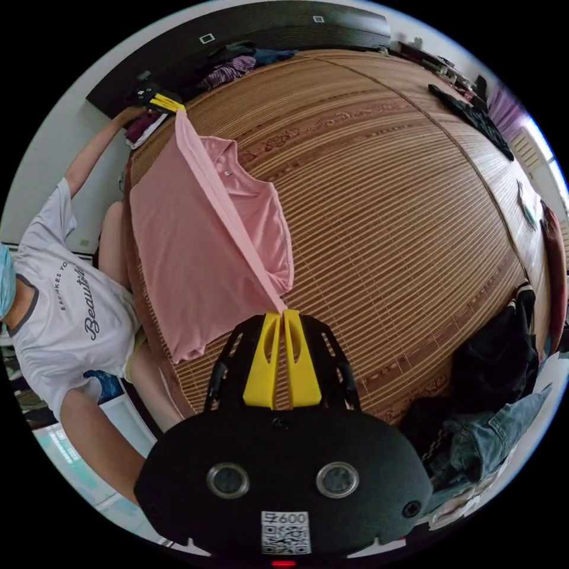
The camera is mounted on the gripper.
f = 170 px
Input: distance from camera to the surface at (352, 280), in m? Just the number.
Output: 0.257
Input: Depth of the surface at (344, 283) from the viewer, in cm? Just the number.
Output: 26.1
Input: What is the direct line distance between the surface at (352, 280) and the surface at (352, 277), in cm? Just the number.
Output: 0.5
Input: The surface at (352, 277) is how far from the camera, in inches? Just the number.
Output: 10.1
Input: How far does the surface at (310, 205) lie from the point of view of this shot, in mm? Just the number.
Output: 266
